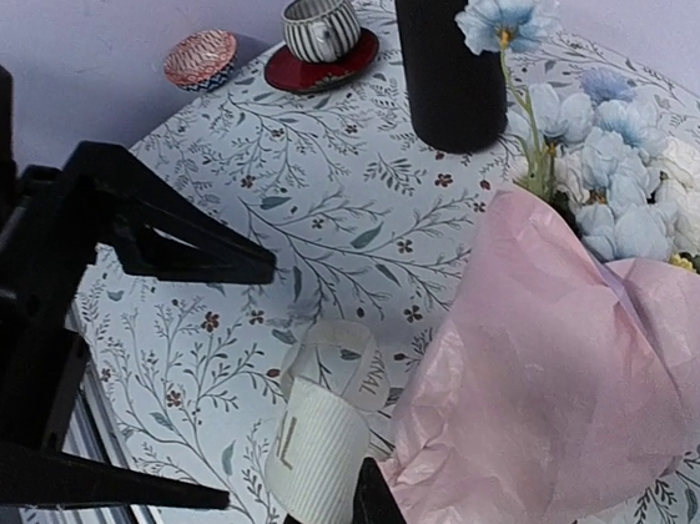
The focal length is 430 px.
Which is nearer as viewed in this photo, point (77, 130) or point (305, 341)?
point (305, 341)

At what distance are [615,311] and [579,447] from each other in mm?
63

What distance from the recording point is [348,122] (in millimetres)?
457

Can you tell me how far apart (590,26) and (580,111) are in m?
0.307

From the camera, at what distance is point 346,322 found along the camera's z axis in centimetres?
33.5

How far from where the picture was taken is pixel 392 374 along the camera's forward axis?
30.4 cm

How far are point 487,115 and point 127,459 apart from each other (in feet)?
1.451

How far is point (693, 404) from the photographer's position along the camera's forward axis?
0.560 feet

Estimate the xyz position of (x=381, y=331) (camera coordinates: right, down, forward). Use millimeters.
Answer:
(24, 53, 325)

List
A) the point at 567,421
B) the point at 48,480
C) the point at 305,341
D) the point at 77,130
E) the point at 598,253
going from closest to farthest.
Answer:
the point at 48,480, the point at 567,421, the point at 598,253, the point at 305,341, the point at 77,130

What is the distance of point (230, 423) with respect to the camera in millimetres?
311

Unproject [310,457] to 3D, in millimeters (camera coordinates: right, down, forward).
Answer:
(-7, 36, 73)

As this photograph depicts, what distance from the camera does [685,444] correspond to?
16.7cm

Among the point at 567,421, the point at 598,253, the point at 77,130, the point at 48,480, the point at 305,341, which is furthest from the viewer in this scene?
the point at 77,130

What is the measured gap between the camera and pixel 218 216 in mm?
430

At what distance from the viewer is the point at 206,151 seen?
495mm

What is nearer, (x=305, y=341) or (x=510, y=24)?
(x=510, y=24)

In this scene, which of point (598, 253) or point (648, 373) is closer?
point (648, 373)

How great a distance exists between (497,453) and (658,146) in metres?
0.234

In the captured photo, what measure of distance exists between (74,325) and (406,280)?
0.365m

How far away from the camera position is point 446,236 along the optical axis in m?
0.354

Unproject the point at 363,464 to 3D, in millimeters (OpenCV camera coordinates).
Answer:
(3, 44, 85)

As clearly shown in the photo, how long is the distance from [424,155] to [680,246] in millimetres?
254
